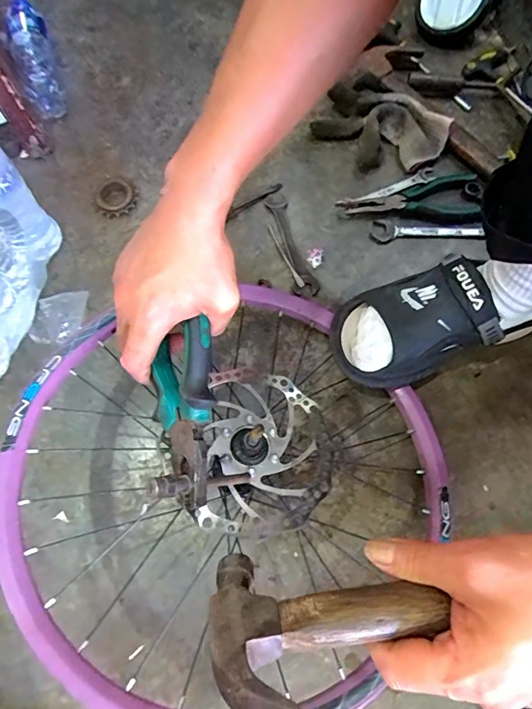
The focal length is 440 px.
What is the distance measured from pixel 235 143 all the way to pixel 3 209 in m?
0.326

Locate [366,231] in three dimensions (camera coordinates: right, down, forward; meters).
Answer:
(0.137, -0.168, 0.601)

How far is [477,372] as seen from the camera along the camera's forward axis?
0.522 meters

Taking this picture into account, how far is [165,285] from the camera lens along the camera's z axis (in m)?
0.316

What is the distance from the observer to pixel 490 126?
2.107ft

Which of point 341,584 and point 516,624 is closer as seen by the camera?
point 516,624

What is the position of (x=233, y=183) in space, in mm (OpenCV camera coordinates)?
(-23, -120, 311)

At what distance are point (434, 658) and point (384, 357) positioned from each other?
0.287m

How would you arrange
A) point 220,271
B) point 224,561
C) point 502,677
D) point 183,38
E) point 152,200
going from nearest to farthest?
point 502,677
point 224,561
point 220,271
point 152,200
point 183,38

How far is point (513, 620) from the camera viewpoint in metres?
0.213

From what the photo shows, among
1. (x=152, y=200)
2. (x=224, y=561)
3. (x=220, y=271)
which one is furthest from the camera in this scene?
(x=152, y=200)

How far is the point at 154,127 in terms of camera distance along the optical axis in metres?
0.656

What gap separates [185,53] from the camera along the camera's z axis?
2.386ft

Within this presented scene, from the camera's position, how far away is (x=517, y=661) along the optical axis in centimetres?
20.9

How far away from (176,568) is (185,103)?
636 millimetres

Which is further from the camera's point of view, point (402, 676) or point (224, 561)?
point (224, 561)

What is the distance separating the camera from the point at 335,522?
0.475m

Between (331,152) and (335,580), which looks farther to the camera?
(331,152)

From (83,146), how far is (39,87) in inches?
3.88

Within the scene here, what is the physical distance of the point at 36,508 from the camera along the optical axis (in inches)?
19.16

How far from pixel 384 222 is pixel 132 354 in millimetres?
410

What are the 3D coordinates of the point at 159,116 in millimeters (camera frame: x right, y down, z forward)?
(-158, -355, 659)

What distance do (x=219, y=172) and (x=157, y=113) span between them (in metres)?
0.449
